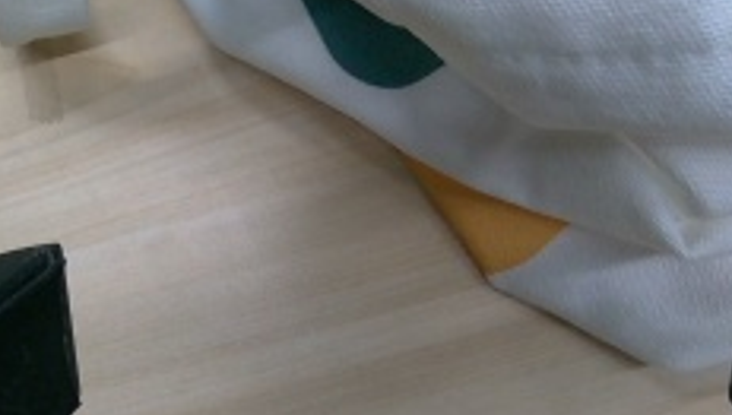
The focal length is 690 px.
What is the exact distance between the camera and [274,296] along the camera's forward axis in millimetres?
176

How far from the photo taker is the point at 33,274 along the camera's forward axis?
0.274 ft

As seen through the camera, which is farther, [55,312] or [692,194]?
[692,194]

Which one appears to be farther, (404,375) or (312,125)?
(312,125)

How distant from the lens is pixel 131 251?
18.2cm

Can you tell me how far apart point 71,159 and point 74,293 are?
38 millimetres

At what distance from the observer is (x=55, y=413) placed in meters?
0.086

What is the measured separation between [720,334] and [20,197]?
18.0cm

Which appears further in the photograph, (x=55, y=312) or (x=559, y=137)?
(x=559, y=137)

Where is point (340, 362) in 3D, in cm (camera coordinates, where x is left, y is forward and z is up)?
(0.6, 17.0, -3.9)

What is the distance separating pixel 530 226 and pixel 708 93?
0.210 ft

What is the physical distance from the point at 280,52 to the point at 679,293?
0.358 feet

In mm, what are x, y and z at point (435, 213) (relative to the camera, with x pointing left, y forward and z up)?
(-18, 183, -2)

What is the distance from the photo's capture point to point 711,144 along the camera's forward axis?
0.375ft

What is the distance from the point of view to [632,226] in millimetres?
137

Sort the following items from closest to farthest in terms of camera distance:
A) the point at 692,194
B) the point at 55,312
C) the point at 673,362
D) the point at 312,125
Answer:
the point at 55,312 → the point at 692,194 → the point at 673,362 → the point at 312,125

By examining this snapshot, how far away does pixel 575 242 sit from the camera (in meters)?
0.158

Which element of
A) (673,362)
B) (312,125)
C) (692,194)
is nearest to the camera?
(692,194)

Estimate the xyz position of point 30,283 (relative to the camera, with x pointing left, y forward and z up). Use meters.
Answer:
(0.041, 0.082, -0.009)

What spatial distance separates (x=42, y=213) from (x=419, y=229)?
10.2 centimetres

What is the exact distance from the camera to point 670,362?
0.157 metres

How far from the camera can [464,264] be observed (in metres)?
0.178
